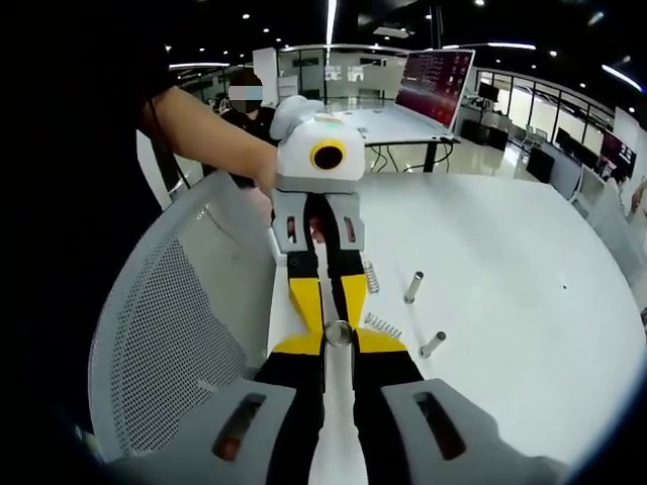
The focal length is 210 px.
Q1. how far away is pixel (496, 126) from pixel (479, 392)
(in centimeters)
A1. Approximately 564 centimeters.

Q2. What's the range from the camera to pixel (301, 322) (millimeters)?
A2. Approximately 270 millimeters.

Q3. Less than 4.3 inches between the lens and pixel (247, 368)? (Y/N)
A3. N.

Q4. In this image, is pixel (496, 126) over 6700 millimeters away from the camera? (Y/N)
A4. N.

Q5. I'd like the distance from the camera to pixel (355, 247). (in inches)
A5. Approximately 7 inches.

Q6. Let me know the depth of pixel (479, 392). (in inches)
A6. Approximately 7 inches.

